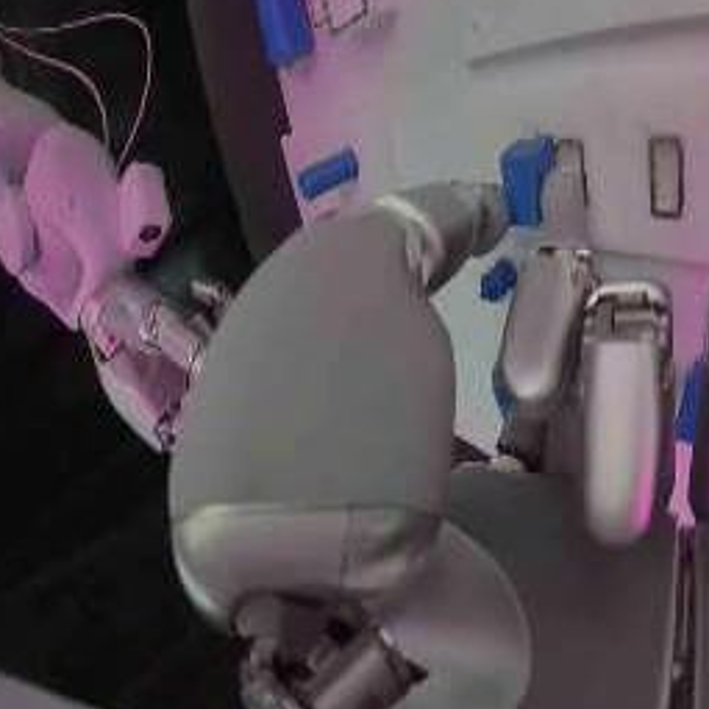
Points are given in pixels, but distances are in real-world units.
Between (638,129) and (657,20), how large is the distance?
30mm

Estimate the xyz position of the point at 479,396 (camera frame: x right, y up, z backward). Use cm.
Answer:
(8.4, -2.5, -25.3)

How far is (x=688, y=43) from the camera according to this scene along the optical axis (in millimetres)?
64

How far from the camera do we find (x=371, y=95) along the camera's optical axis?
20.0 centimetres

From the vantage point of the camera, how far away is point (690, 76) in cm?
6.7

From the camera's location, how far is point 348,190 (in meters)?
0.26

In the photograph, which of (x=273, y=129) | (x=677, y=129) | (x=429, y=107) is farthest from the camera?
(x=273, y=129)

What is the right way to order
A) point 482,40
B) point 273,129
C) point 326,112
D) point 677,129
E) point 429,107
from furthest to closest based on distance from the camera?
point 273,129 → point 326,112 → point 429,107 → point 482,40 → point 677,129

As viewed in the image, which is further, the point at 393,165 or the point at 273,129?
the point at 273,129

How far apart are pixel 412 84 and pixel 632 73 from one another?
0.371ft

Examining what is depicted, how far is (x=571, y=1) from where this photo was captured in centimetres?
8.4

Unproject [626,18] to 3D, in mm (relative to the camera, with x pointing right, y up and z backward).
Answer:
(78, 80, -72)

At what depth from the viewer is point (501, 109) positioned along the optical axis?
0.13 meters

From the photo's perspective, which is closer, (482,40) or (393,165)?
(482,40)

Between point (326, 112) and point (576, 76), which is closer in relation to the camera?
point (576, 76)

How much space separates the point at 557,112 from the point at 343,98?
15.2 cm

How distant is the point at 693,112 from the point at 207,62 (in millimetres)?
570

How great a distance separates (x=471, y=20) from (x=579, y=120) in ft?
0.19

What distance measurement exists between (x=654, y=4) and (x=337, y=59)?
0.19 m

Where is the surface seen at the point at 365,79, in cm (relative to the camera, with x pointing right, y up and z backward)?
(0.0, 12.6, -19.8)

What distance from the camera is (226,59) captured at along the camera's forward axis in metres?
0.39

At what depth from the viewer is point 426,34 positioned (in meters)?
0.15

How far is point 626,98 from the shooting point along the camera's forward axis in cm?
8.6
